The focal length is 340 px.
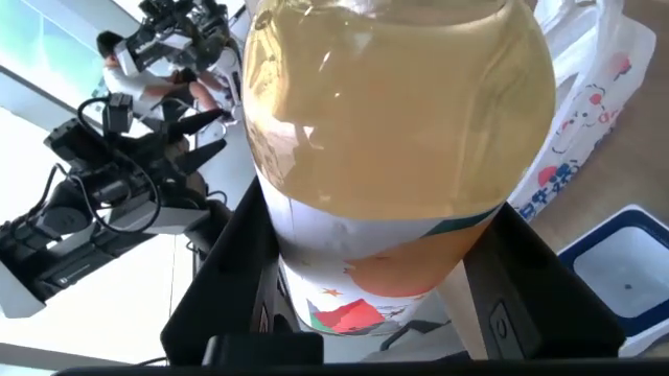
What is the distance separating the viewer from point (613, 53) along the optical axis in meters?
0.354

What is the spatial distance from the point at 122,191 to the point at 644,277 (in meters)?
0.566

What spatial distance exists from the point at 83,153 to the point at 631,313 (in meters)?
0.596

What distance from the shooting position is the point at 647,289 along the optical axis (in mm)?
272

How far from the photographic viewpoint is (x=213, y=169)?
2.870m

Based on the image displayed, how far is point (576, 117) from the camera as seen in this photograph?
0.357m

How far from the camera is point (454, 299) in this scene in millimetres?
421

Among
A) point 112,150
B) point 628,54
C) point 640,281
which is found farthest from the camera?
point 112,150

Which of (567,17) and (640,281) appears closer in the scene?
(640,281)

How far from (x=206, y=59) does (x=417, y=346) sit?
152.4 cm

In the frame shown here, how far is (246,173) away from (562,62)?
88.69 inches

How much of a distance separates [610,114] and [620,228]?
146mm

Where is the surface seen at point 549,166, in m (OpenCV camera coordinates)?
(0.237, -0.021, 0.375)

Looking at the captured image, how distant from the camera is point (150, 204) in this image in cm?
47.5

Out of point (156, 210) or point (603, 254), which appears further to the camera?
point (156, 210)

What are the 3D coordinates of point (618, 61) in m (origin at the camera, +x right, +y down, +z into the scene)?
(0.298, -0.131, 0.357)

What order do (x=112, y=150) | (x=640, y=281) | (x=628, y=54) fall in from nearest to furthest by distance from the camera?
1. (x=640, y=281)
2. (x=628, y=54)
3. (x=112, y=150)

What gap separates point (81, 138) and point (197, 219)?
0.190 m

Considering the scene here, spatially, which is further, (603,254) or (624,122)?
(624,122)

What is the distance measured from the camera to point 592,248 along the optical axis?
1.015 ft

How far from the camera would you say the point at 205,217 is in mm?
553

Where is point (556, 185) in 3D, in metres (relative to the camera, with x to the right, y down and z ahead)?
(0.258, 0.000, 0.394)

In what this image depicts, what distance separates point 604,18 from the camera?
1.129ft
